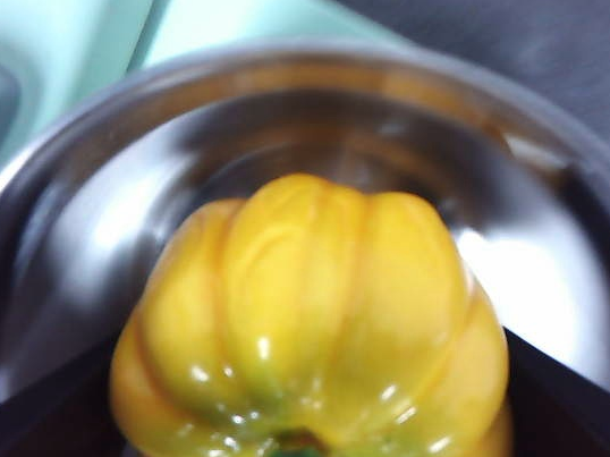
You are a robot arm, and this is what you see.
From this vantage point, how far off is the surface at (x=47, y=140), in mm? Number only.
144
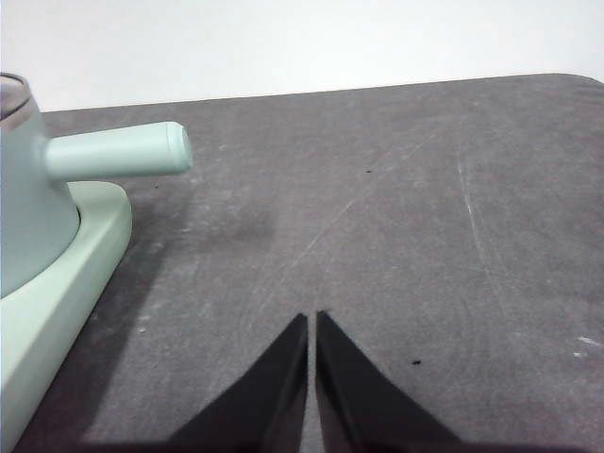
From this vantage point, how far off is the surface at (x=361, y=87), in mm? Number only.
709
